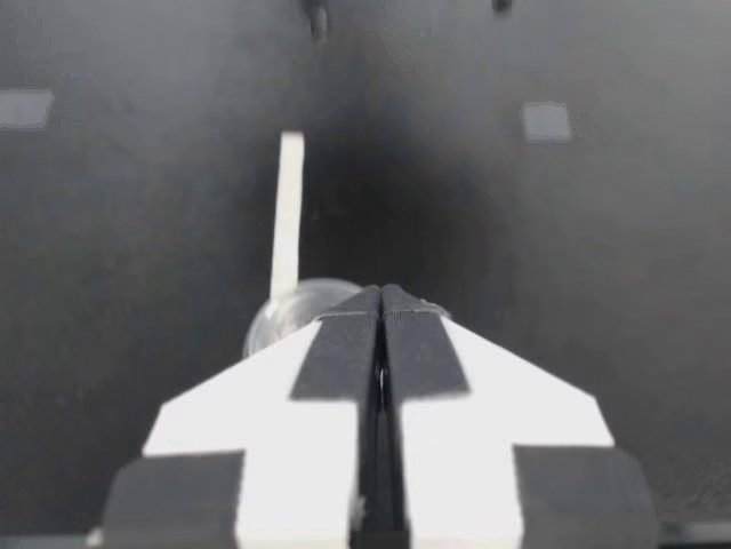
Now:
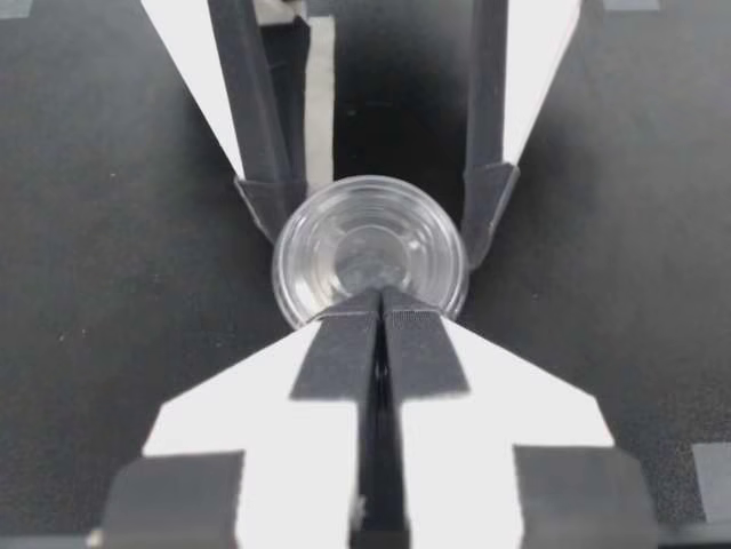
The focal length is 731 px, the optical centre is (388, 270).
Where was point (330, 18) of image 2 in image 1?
[300, 136]
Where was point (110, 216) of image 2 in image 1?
[107, 297]
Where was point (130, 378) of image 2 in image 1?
[118, 436]
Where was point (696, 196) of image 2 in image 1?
[595, 296]
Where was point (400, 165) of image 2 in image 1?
[354, 262]
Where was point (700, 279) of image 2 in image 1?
[595, 366]
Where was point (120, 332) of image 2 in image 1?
[111, 396]
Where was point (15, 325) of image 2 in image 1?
[21, 388]
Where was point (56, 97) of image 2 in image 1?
[65, 193]
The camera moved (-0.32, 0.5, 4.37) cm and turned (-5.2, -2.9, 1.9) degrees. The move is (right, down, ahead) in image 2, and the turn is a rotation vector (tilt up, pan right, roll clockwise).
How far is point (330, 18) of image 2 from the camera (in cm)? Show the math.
Same point in image 1: (300, 136)
Lens distortion: small
Corrected for the turn = (300, 136) rotated by (5.2, 2.9, -1.9) degrees = (330, 69)
Disparity in y = 69 - 18 = 51 px
Pixels from centre = 69 - 270 = -201 px
Depth = (focal length × move down - pixels from centre × move ahead) / disparity = (731 × 0.5 - (-201) × 4.37) / 51 = (365.5 - (-878.37)) / 51 = 1243.87 / 51 = 24.4 cm
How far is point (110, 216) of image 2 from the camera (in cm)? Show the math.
Same point in image 1: (107, 297)
Lens distortion: small
Corrected for the turn = (107, 297) rotated by (5.2, 2.9, -1.9) degrees = (149, 239)
Disparity in x = 149 - 110 = 39 px
Pixels from centre = 149 - 388 = -239 px
Depth = (focal length × move right - pixels from centre × move ahead) / disparity = (731 × (-0.32) - (-239) × 4.37) / 39 = (-233.92 - (-1044.43)) / 39 = 810.51 / 39 = 20.8 cm
